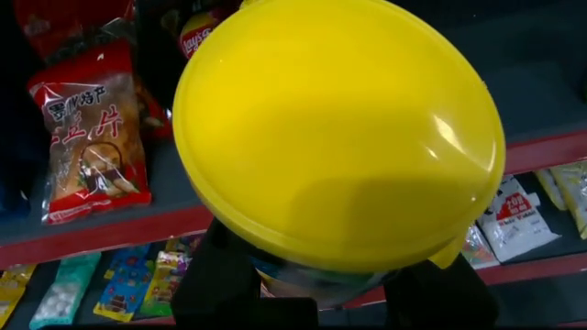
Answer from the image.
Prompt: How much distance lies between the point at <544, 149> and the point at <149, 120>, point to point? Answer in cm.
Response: 55.8 cm.

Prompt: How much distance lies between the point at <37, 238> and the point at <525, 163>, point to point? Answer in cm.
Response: 65.1 cm.

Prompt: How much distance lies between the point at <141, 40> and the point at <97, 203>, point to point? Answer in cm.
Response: 28.9 cm.

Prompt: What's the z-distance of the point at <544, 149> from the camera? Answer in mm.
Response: 320 mm.

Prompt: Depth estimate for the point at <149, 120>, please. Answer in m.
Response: 0.507 m.

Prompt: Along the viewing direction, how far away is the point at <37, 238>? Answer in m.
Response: 0.428 m.

